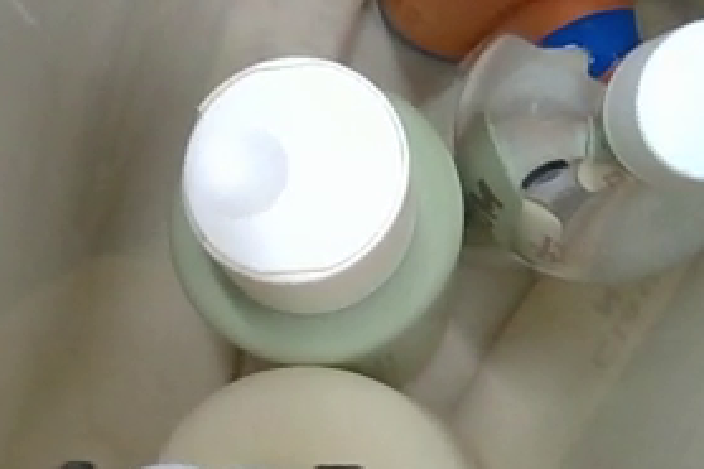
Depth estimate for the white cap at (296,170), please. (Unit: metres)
Somewhere near 0.202 m.
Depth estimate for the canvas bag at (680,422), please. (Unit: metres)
Somewhere near 0.267 m.
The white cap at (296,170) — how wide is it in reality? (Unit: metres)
Close to 0.047 m.
